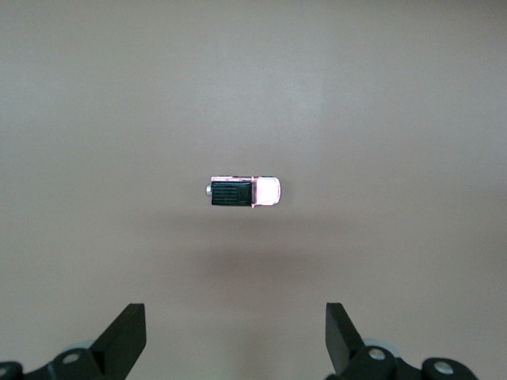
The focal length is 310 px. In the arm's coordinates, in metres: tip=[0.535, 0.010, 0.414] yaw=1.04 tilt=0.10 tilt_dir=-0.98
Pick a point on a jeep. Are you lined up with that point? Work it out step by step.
Jeep: pixel (246, 192)
Spot straight below the gripper: (259, 190)
Gap right in the picture ~ -0.021 m
Gap up in the picture ~ -0.001 m
Picture right, in the arm's axes = (cos(yaw), sin(yaw)) = (cos(1.04), sin(1.04)) = (0.506, 0.862)
Picture up, in the arm's axes = (-sin(yaw), cos(yaw)) = (-0.862, 0.506)
Move = gap right * picture right + gap up * picture up = -0.021 * (0.506, 0.862) + (-0.001) * (-0.862, 0.506) = (-0.010, -0.019) m
New position = tip + move = (0.535, 0.010) + (-0.010, -0.019) = (0.525, -0.009) m
Distance to move = sqrt((-0.010)**2 + (-0.019)**2) = 0.021 m
Lined up (within 0.02 m)? 0.021 >= 0.02, so no
